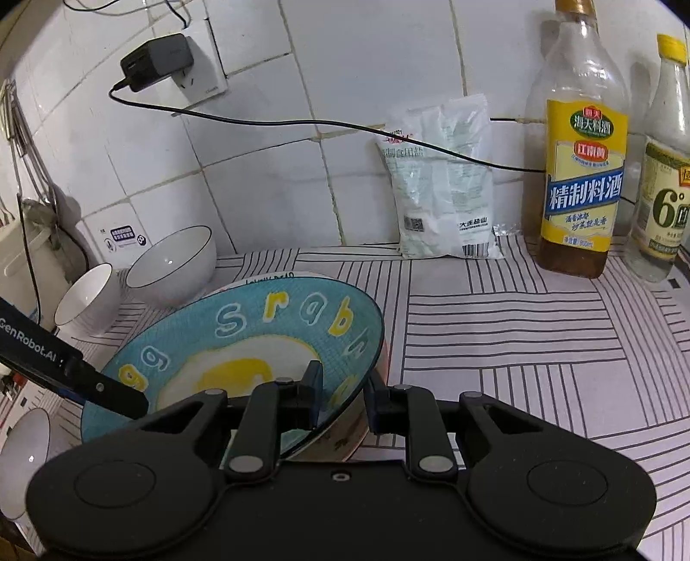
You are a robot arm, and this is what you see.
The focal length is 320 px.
In this picture, how far from the camera is the spot at [468, 78]? Use a full sentence.
Along the camera's viewing axis, the spot at [468, 78] is 22.4 cm out.
How far does the camera sit from the spot at [348, 301]? Use a full sentence.
The spot at [348, 301] appears at a camera distance of 20.0 cm.
Which object has the greater depth, the spot at [165, 313] or the spot at [590, 370]? Use a full sentence.
In this photo, of the spot at [165, 313] and the spot at [590, 370], the more distant one is the spot at [165, 313].
Is the spot at [327, 243] more distant from the camera than 20 cm? True or false?
true
